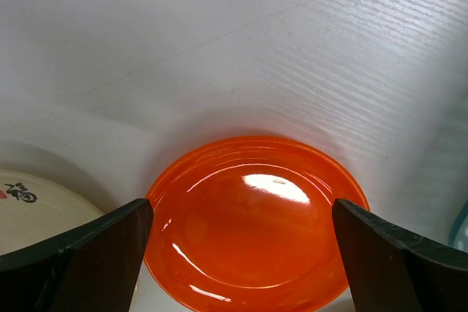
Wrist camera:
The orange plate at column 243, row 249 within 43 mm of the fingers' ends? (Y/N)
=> N
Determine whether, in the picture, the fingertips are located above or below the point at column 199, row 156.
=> below
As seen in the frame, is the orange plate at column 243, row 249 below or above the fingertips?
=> below
